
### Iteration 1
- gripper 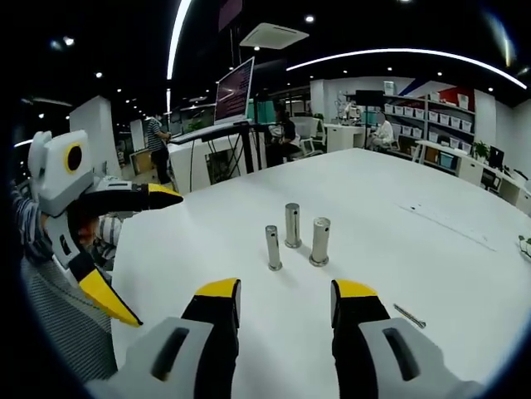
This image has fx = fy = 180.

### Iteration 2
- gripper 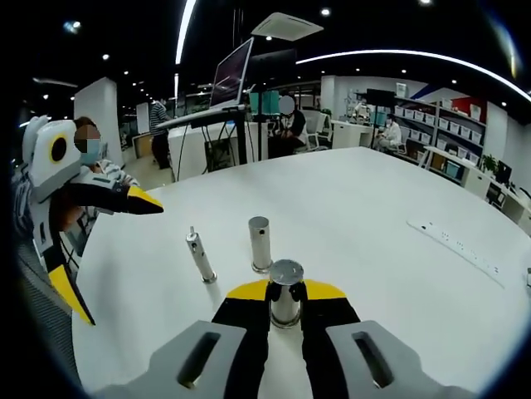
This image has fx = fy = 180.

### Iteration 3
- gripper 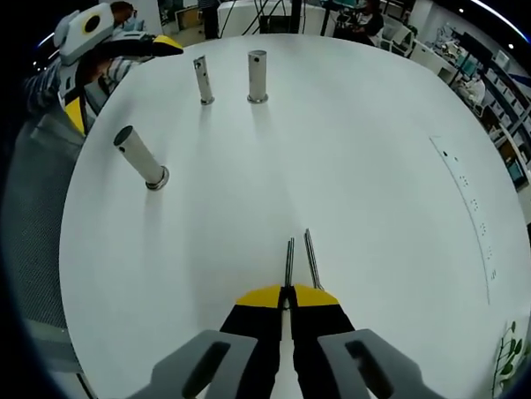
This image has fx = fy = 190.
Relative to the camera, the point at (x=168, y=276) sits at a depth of 0.121 m.
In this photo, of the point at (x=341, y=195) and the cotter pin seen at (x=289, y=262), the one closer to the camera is the cotter pin seen at (x=289, y=262).
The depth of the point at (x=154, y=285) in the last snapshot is 0.117 m.
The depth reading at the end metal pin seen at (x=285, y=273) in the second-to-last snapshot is 0.097 m.
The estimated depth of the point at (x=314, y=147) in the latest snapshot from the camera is 0.173 m.
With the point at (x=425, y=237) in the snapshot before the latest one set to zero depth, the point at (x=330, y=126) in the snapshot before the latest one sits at 2.937 m.
